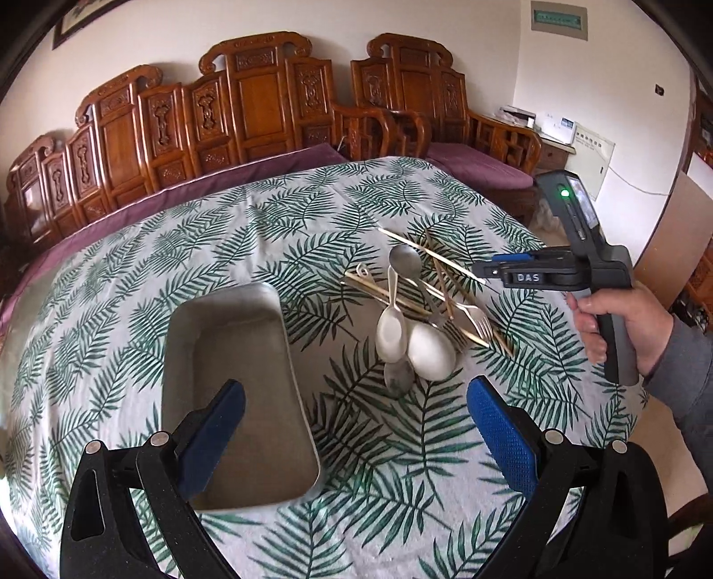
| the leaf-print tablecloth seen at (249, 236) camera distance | 42.7 centimeters |
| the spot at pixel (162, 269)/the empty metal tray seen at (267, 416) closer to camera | the empty metal tray seen at (267, 416) |
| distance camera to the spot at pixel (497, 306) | 32.6 centimeters |
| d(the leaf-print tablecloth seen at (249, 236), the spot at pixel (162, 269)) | 16.5 centimeters |
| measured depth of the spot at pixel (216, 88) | 81.7 centimeters |
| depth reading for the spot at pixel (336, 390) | 25.1 centimeters |
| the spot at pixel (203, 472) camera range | 6.9 centimeters |
